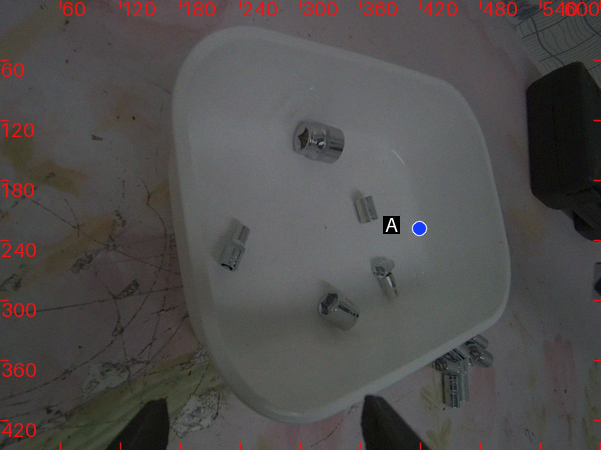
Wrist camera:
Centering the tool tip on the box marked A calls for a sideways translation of 14.2 cm to the right.
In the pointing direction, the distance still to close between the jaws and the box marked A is 18.9 cm.
